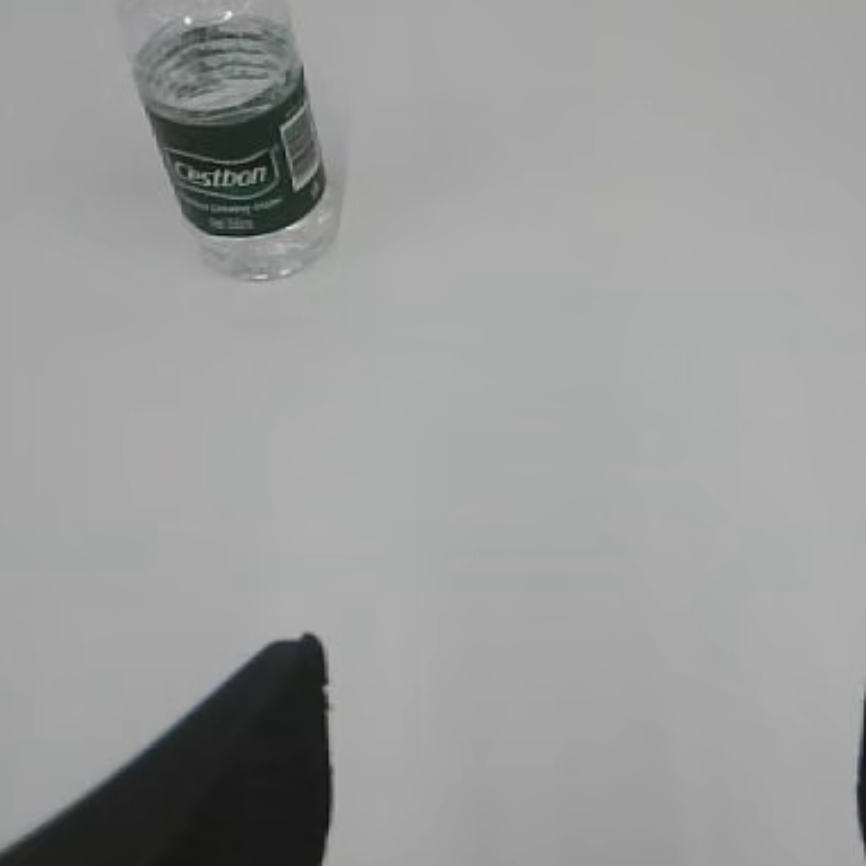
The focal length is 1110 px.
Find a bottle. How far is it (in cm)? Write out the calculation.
Position in the image: (232, 132)
Endpoints: (149, 122), (305, 82)
Span in the image = sqrt((305 - 149)^2 + (122 - 82)^2) = 161 px
True span: about 5.8 cm
Depth = focal length * true span / span in the image = 1110 * 5.8 / 161 = 40.0 cm
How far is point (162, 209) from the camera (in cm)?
49.1
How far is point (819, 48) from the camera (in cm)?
57.6
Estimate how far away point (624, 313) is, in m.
0.46
